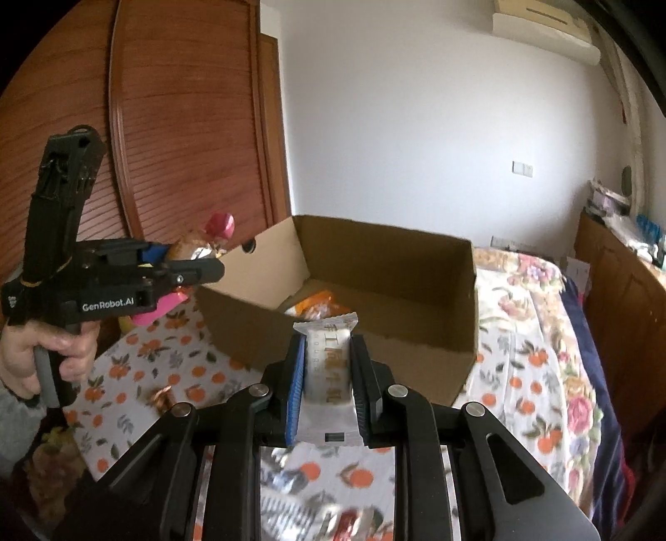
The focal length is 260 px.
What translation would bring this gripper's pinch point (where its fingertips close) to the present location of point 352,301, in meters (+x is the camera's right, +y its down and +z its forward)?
(0.042, 0.007, 0.293)

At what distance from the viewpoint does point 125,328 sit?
1.756 feet

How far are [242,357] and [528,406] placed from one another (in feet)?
1.219

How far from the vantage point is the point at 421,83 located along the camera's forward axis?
1.357 m

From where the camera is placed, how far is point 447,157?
157.1cm

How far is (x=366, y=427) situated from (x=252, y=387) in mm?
40

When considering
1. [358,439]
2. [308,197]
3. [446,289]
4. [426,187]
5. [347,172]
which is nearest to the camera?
[358,439]

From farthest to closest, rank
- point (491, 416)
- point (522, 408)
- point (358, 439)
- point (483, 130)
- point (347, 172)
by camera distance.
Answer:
point (347, 172)
point (483, 130)
point (522, 408)
point (358, 439)
point (491, 416)

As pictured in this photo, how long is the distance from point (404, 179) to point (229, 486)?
6.676 feet

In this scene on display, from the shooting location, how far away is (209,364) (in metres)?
0.312

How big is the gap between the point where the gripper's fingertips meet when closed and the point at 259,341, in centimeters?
14.8

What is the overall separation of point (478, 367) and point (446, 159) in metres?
1.758

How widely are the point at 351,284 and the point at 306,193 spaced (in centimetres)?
197.0

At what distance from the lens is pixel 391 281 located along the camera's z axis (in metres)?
0.416

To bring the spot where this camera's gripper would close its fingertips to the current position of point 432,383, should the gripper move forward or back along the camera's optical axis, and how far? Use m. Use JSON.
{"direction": "forward", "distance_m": 0.050}

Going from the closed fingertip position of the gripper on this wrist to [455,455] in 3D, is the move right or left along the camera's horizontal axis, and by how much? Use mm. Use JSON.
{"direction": "right", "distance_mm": 39}

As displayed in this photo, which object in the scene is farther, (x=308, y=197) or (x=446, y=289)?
(x=308, y=197)

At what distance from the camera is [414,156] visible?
5.526ft

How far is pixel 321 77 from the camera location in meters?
1.630

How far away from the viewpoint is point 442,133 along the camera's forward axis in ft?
4.918

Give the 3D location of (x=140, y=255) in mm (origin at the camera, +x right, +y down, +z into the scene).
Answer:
(-162, -17, 179)

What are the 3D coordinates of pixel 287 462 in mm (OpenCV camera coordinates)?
(-38, 183, 199)

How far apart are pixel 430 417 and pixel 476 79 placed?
2.055 meters

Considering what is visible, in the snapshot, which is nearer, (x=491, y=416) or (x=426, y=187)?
(x=491, y=416)

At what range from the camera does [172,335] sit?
363 mm

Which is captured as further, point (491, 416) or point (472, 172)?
point (472, 172)

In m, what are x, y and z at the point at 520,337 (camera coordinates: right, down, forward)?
(0.304, 0.097, 0.308)
